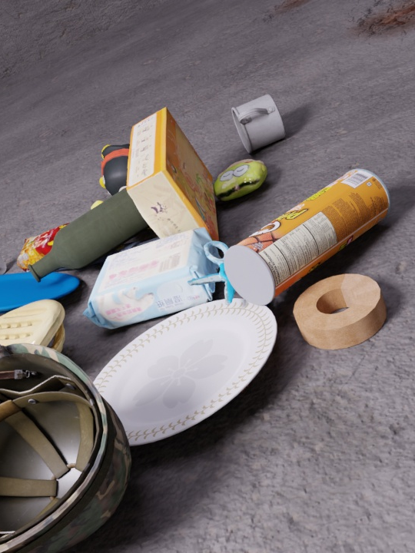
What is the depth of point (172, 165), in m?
0.984
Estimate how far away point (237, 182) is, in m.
1.094
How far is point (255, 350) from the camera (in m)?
0.795
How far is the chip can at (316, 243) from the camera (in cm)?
83.0
